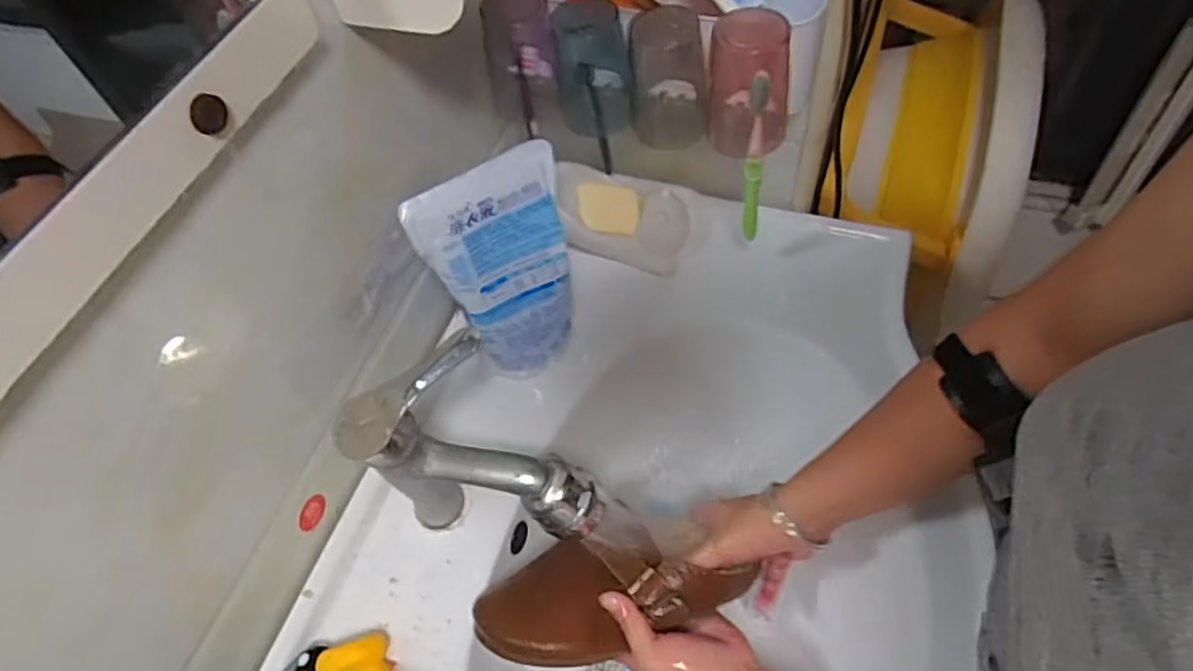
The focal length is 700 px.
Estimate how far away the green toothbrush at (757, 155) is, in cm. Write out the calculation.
Edge pixels: (761, 71), (747, 240)
Actual span parallel to the image plane: about 14.5 cm
Apparent span = sqrt((761 - 747)^2 + (240 - 71)^2) = 170 px
Depth = focal length * actual span / apparent span = 700 * 14.5 / 170 = 59.7 cm
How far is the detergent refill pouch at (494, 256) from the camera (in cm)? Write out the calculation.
Edge pixels: (467, 170), (557, 354)
Actual span parallel to the image plane: about 17.2 cm
Apparent span = sqrt((557 - 467)^2 + (354 - 170)^2) = 205 px
Depth = focal length * actual span / apparent span = 700 * 17.2 / 205 = 58.7 cm
